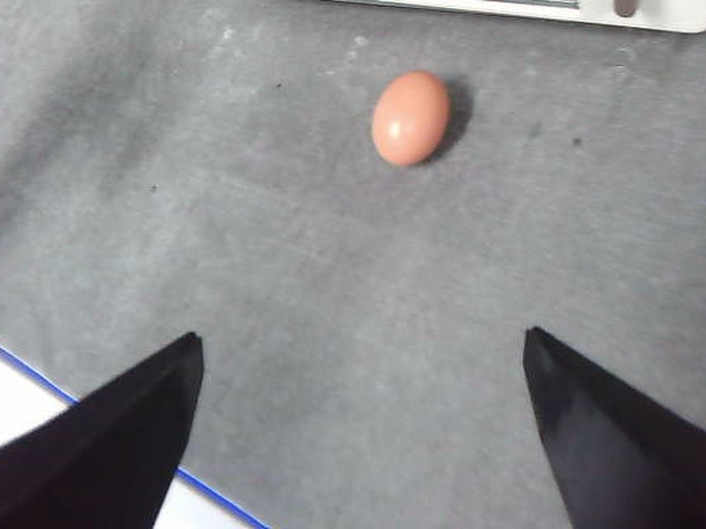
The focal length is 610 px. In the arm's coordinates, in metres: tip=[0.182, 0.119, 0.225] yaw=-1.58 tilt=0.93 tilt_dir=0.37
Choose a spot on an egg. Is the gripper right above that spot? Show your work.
Egg: at (411, 114)
Spot straight below the gripper: (554, 445)
Gap right in the picture ≈ -0.048 m
Gap up in the picture ≈ 0.172 m
Picture right, in the arm's axes = (cos(yaw), sin(yaw)) = (cos(-1.58), sin(-1.58)) = (-0.009, -1.000)
Picture up, in the arm's axes = (-sin(yaw), cos(yaw)) = (1.000, -0.009)
Move = gap right × picture right + gap up × picture up = -0.048 × (-0.009, -1.000) + 0.172 × (1.000, -0.009) = (0.172, 0.046) m
New position = tip + move = (0.182, 0.119) + (0.172, 0.046) = (0.354, 0.165) m
Length of the move = √(0.172² + 0.046²) = 0.178 m
Lined up (within 0.02 m)? 0.178 ≥ 0.02, so no
